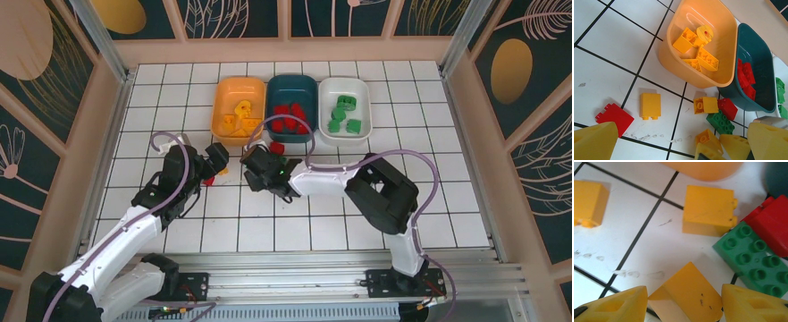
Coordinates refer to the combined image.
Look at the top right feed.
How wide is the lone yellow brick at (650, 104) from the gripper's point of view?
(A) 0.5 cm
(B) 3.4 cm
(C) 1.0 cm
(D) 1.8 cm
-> B
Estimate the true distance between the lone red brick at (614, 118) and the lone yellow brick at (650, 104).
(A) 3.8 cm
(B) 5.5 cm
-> B
